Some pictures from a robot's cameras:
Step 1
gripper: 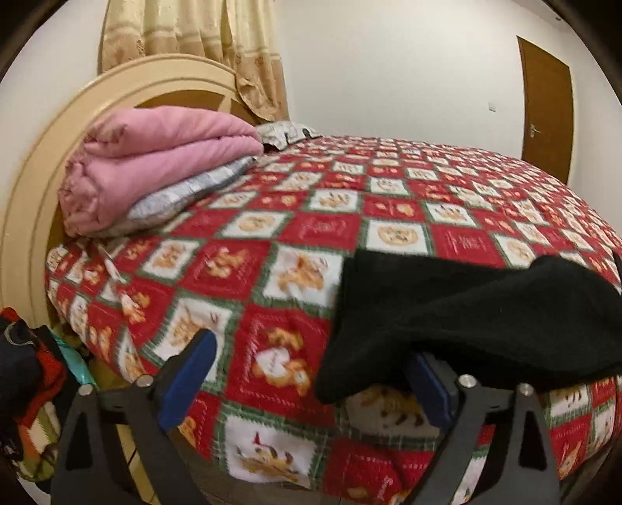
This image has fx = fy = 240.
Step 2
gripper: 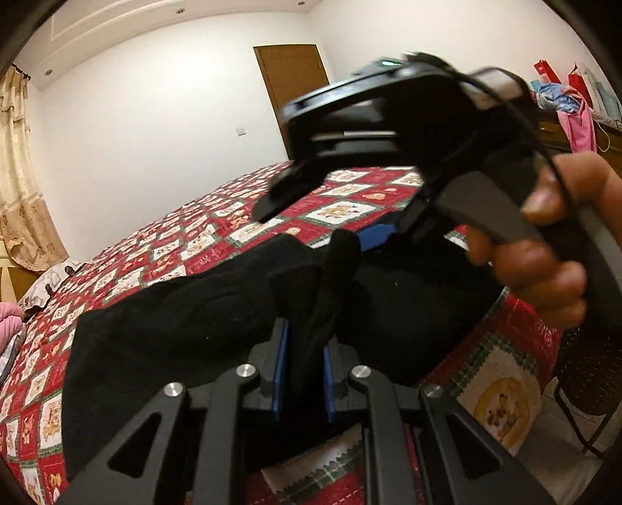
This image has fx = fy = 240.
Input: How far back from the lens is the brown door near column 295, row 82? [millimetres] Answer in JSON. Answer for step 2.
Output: {"result_mm": 2132}
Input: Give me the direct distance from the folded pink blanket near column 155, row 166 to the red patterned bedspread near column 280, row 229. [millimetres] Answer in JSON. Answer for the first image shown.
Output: {"result_mm": 267}
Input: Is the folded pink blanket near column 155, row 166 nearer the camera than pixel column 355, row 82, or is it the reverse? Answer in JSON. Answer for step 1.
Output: {"result": "folded pink blanket near column 155, row 166"}
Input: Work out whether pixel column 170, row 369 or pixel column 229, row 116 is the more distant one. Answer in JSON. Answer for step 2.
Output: {"result": "pixel column 229, row 116"}
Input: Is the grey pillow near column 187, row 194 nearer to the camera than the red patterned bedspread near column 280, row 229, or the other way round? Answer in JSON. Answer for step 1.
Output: {"result": "red patterned bedspread"}
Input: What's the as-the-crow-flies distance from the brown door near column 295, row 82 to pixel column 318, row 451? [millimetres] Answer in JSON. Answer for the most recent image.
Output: {"result_mm": 2988}
